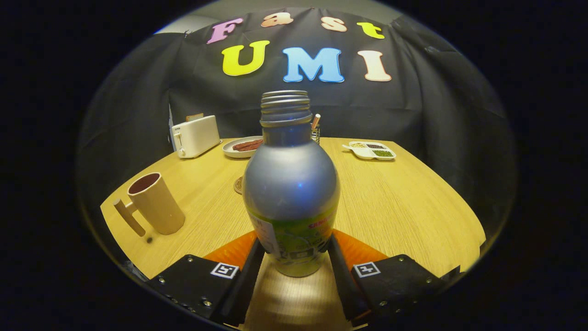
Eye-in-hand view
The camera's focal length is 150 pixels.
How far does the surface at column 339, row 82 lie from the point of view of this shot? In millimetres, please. It's 603 millimetres away.
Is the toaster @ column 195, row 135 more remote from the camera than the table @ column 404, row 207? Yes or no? yes
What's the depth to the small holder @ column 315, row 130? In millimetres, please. About 417 millimetres.
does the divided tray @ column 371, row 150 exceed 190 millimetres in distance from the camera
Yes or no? yes
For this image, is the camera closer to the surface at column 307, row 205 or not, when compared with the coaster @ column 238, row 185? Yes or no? yes
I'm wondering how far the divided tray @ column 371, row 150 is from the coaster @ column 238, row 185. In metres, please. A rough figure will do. Roughly 0.41 metres.
